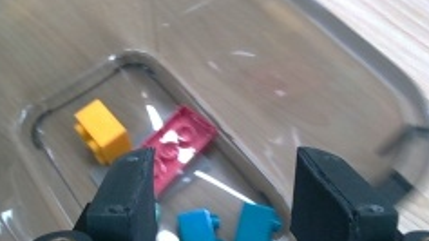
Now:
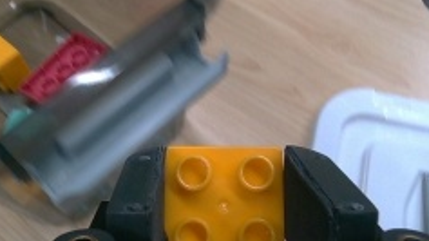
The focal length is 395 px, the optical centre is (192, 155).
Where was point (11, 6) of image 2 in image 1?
[111, 59]
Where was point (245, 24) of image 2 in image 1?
hidden
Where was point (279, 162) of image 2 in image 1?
moved
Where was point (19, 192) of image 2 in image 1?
out of view
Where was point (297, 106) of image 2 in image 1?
out of view
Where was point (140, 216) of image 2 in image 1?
on the gripper
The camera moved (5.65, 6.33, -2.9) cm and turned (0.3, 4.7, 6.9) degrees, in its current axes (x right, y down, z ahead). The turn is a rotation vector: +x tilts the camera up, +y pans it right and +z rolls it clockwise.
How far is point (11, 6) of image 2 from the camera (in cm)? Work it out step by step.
Same point in image 1: (111, 59)
Lens distortion: small
Without the rotation = (111, 59) rotated by (-0.3, -4.7, -6.9) degrees = (66, 72)
Parallax in y = 72 - 6 = 66 px
Pixels from centre = 72 - 155 = -83 px
Depth = (focal length × move down - pixels from centre × move ahead) / parallax = (395 × 6.33 - (-83) × (-2.9)) / 66 = (2500.35 - 240.7) / 66 = 2259.65 / 66 = 34.2 cm
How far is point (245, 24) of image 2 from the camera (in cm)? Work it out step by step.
Same point in image 1: hidden, so can't triangulate
Depth ≈ 32.3 cm
